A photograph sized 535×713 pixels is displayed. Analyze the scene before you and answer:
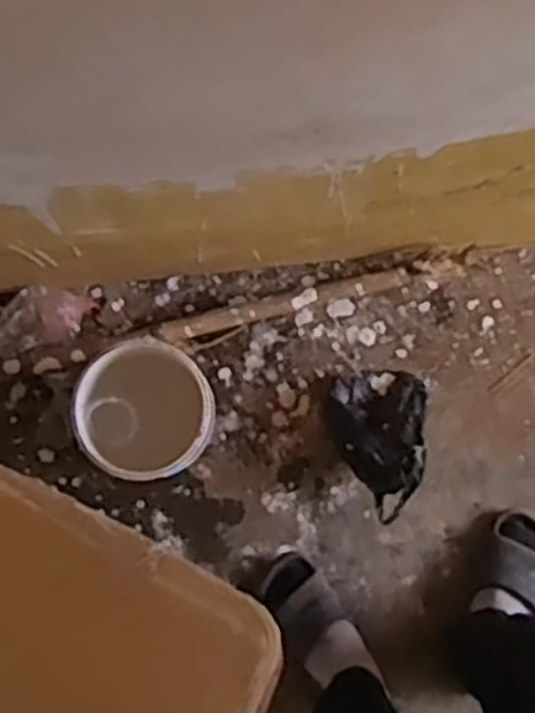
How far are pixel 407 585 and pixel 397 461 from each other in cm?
19.4

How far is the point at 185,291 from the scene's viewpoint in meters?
1.372

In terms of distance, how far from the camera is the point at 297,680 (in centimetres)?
127.2

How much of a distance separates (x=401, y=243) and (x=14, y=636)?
3.269 feet

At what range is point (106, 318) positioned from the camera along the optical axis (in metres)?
1.372

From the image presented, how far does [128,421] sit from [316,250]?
36.4cm

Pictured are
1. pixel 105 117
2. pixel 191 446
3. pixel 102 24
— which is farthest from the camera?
pixel 191 446

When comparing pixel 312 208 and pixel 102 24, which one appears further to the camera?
pixel 312 208

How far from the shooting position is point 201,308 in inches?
53.58

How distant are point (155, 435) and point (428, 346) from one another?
1.428ft

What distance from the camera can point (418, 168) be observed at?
98.3cm

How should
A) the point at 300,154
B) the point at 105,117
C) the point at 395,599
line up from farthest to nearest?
the point at 395,599
the point at 300,154
the point at 105,117

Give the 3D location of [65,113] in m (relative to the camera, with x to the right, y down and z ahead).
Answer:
(-0.168, -0.203, 0.744)

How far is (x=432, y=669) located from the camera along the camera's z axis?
1.300 metres

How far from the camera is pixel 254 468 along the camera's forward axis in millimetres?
1340

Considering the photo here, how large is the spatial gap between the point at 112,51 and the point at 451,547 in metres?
0.928

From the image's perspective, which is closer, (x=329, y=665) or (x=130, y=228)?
(x=130, y=228)

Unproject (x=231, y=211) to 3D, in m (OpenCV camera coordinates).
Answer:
(-0.044, -0.174, 1.077)

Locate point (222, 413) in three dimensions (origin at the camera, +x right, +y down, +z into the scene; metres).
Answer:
(-0.067, 0.083, 1.351)

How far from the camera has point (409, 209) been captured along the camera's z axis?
1.117m

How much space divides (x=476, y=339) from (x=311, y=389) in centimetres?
25.8

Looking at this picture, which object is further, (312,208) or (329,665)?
(329,665)

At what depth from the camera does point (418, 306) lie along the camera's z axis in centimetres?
136.8
